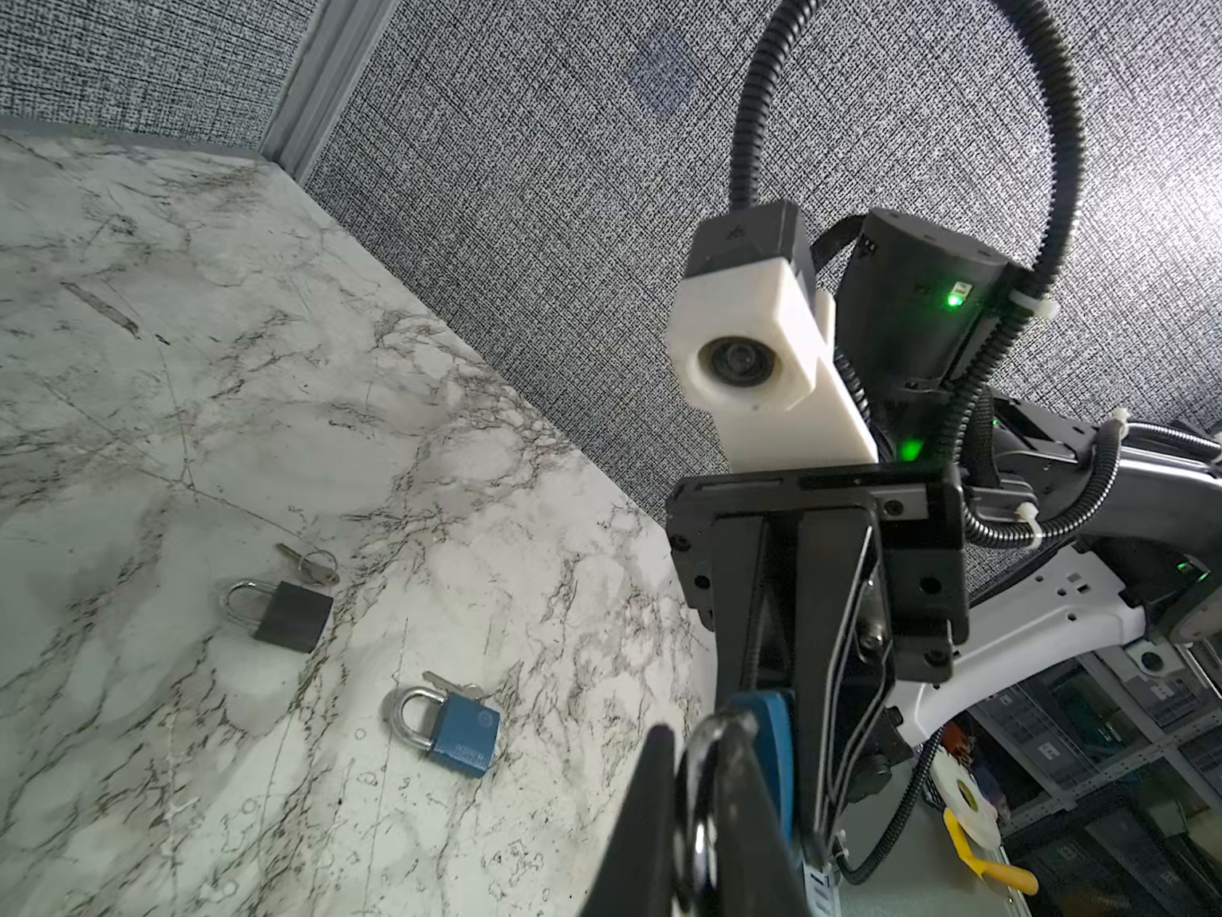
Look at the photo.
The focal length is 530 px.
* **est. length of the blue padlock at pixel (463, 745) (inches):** 2.6
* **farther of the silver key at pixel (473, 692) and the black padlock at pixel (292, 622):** silver key
